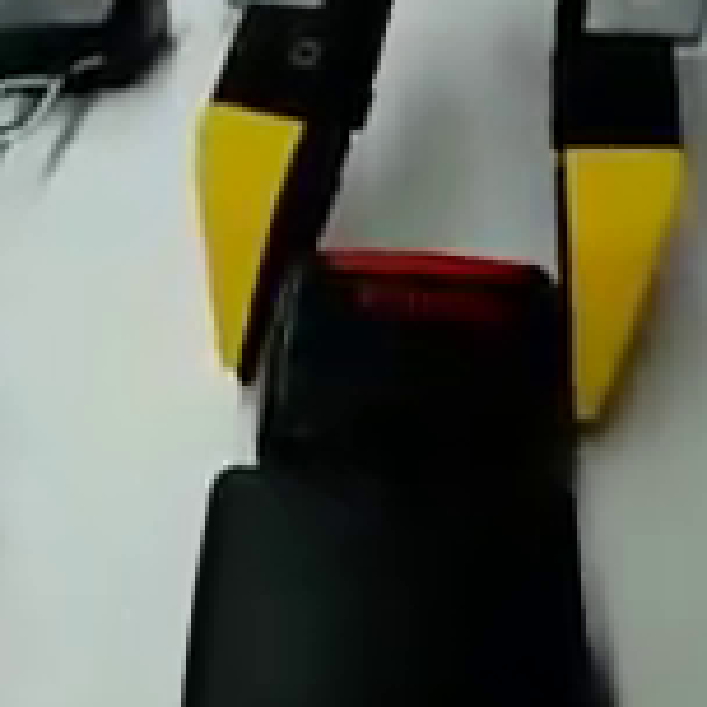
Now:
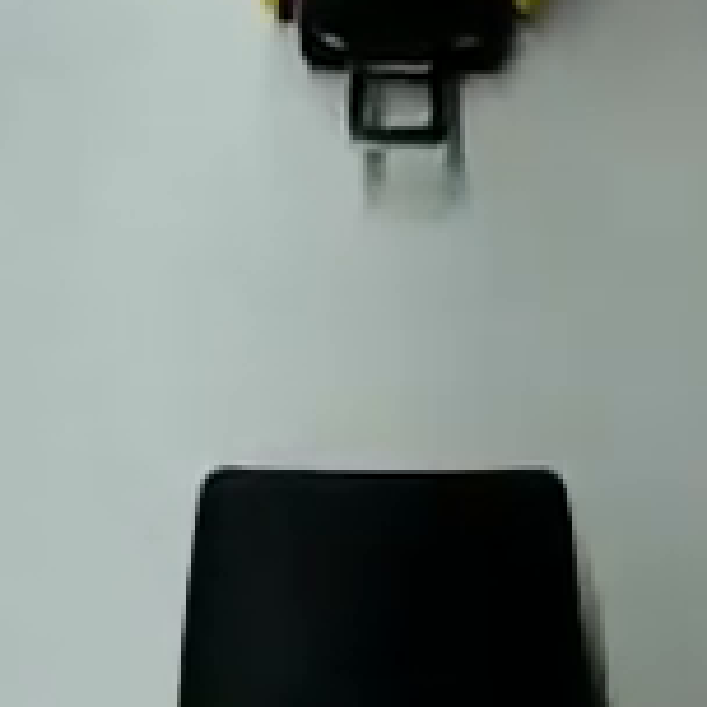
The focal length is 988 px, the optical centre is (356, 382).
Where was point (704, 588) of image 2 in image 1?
[143, 583]
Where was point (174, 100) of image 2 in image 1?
out of view
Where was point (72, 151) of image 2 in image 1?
out of view
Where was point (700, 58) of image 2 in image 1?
hidden
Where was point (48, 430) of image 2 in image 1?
out of view
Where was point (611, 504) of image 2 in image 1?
[81, 499]
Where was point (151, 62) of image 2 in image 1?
out of view
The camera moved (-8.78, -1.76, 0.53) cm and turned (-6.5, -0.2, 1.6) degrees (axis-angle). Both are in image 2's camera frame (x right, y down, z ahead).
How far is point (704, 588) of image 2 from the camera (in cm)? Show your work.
Match in image 1: (143, 583)
Lens distortion: too large to triangulate
Estimated depth ≈ 14.8 cm
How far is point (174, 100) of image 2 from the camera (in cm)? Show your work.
Match in image 1: out of view, so can't triangulate
Estimated depth ≈ 23.0 cm
